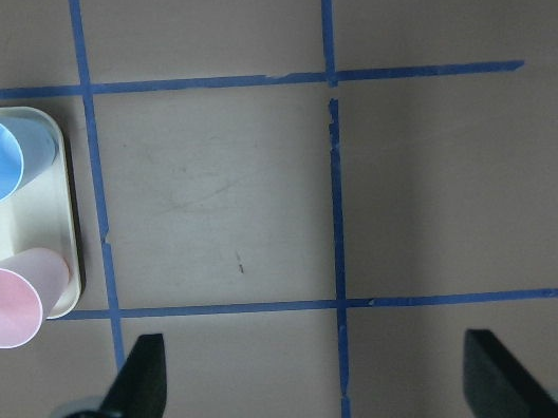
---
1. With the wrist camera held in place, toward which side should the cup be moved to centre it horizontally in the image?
Right
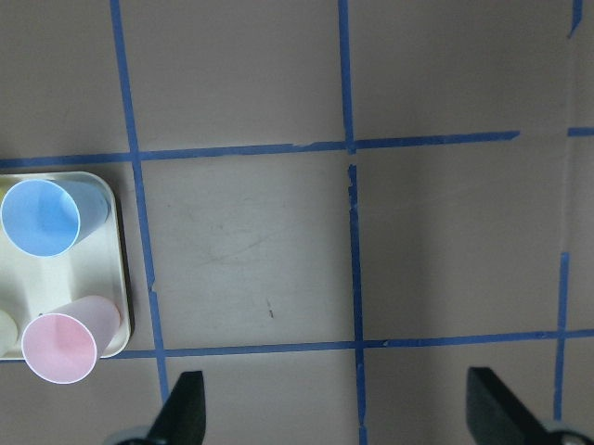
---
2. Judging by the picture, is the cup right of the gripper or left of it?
Left
